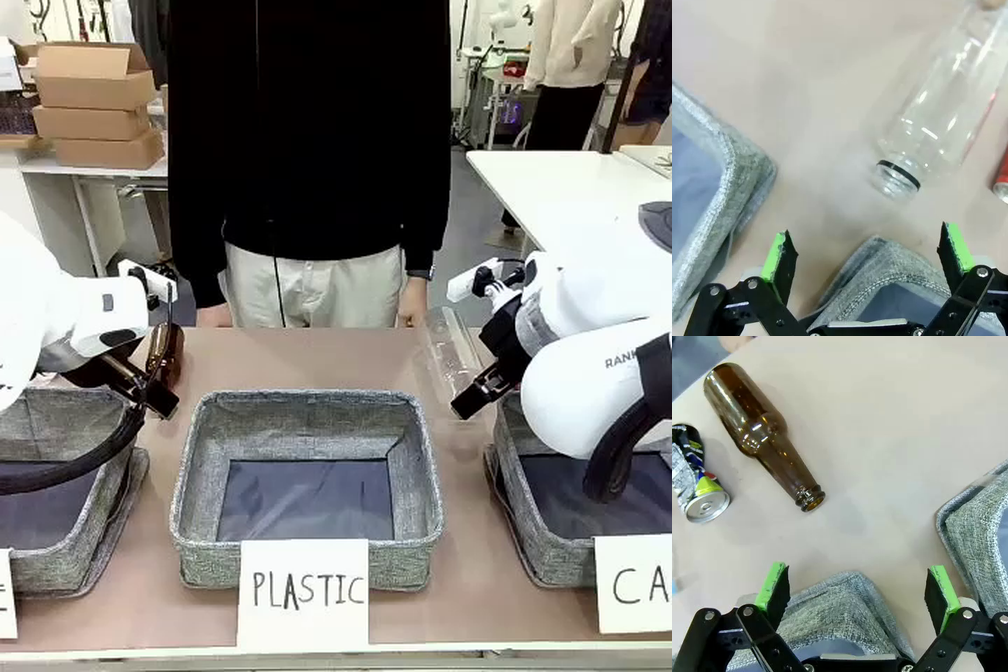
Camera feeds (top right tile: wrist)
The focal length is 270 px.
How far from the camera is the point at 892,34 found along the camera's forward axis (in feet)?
0.897

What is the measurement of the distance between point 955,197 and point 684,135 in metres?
0.288

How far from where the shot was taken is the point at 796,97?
25.9cm

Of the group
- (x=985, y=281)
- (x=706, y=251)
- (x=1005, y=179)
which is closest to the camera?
(x=985, y=281)

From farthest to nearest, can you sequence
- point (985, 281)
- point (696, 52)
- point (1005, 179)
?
point (696, 52) → point (1005, 179) → point (985, 281)

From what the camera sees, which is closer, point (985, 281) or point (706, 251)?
point (985, 281)

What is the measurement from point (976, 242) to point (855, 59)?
235mm

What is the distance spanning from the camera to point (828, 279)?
0.241 meters

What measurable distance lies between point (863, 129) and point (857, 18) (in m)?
0.135

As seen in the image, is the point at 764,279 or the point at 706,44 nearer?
the point at 764,279

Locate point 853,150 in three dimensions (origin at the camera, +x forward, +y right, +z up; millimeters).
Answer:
(257, 13, 17)

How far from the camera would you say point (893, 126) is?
258 mm

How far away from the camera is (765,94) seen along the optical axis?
0.847ft

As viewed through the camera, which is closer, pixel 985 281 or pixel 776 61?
pixel 985 281

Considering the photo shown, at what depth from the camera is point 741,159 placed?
15.8 centimetres

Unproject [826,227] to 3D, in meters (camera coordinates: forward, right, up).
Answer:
(0.247, -0.013, -0.055)

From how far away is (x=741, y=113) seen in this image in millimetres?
255

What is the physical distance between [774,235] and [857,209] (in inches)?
3.25

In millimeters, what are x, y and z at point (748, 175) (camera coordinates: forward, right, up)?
(179, -64, -5)

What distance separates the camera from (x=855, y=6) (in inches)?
10.84

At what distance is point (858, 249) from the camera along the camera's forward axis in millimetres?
243

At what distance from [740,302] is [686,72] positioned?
26.8cm

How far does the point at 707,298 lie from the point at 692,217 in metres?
0.177
